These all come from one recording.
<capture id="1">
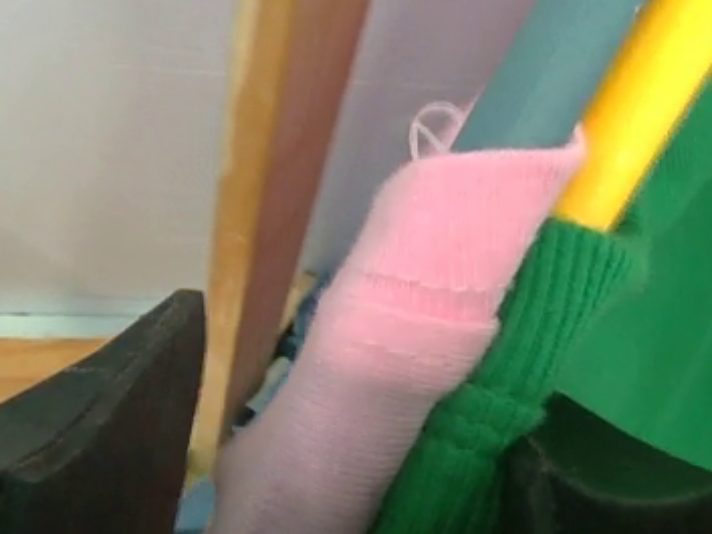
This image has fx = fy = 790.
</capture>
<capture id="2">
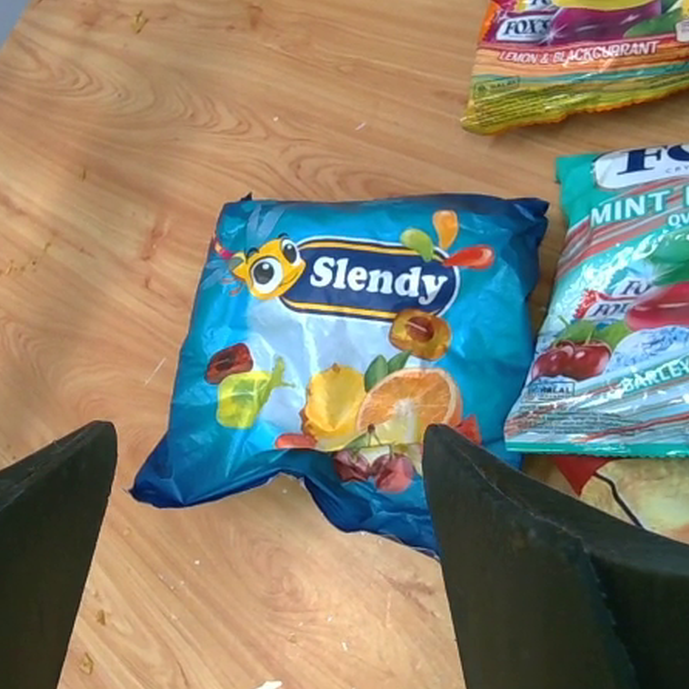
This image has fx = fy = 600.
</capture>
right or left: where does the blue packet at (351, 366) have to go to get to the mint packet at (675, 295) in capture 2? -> right
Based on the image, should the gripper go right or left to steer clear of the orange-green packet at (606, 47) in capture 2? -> left
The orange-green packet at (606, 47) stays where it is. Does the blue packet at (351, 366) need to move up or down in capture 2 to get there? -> up
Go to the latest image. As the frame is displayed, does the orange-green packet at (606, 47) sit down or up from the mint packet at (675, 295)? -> up
